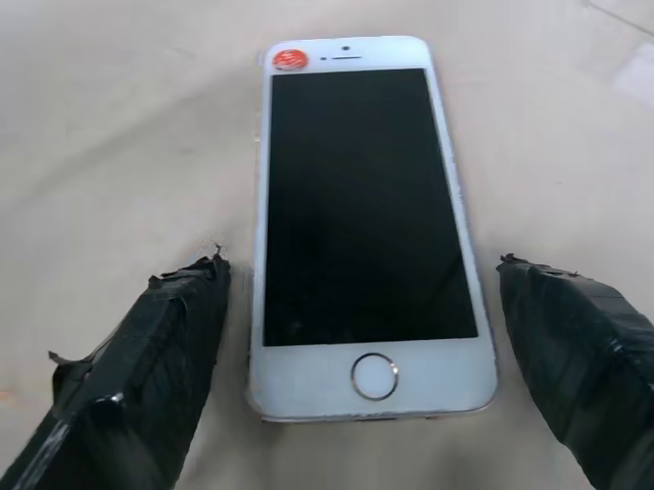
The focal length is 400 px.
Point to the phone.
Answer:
(364, 204)

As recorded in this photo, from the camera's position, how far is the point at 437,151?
0.381ft

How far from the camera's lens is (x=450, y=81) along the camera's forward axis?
135mm

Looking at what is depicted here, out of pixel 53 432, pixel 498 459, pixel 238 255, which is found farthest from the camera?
pixel 238 255

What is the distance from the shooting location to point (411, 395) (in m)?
0.09

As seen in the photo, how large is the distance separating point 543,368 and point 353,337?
0.04 metres

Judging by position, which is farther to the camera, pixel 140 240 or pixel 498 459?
pixel 140 240

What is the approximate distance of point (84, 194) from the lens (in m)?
0.12

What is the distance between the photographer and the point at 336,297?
0.10m

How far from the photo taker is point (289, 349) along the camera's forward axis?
9.0 cm

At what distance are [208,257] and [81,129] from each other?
71mm

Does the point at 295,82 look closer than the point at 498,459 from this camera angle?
No

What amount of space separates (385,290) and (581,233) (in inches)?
2.33

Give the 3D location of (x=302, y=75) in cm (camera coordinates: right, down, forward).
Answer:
(-0.6, -5.6, 13.3)

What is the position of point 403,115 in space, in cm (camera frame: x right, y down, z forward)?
(2.5, -3.9, 12.3)

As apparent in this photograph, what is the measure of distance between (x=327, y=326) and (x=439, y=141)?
0.212 ft

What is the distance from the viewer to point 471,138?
12.4cm

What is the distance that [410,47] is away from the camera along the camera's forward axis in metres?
0.14
